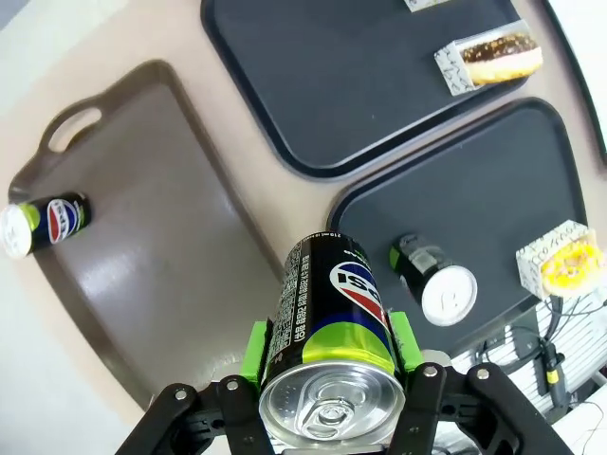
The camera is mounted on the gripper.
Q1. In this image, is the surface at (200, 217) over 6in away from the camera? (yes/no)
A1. yes

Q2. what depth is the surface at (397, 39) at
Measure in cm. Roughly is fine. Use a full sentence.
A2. The distance between the lens and the surface at (397, 39) is 32cm.

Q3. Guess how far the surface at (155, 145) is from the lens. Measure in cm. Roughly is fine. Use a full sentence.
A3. The distance between the lens and the surface at (155, 145) is 34cm.

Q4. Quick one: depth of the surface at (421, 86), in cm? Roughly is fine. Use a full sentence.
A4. The range from the camera to the surface at (421, 86) is 33cm.

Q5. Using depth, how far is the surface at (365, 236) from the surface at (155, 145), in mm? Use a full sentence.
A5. A straight line from the surface at (365, 236) to the surface at (155, 145) would be 251mm long.

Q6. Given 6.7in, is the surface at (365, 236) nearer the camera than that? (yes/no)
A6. no

